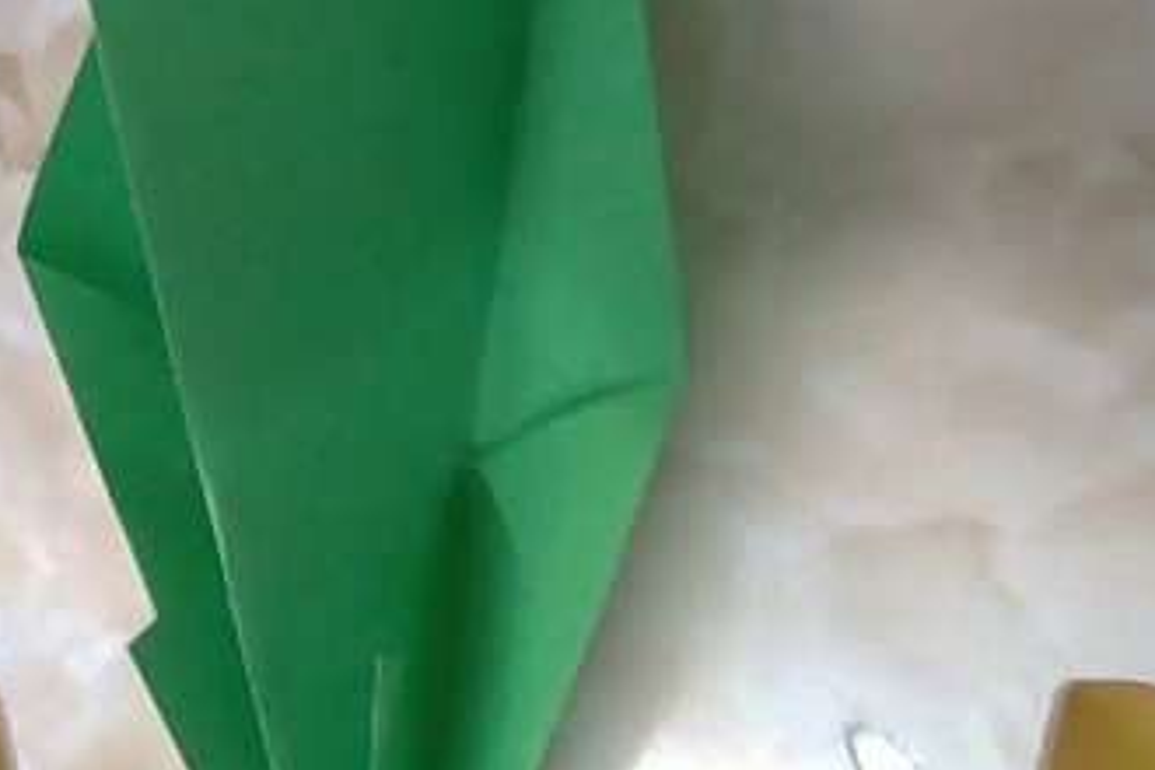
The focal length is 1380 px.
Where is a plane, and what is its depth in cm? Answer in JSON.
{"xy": [365, 323], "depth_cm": 15.9}
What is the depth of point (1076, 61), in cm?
14.3
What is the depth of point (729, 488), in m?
0.163
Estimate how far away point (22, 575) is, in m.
0.233
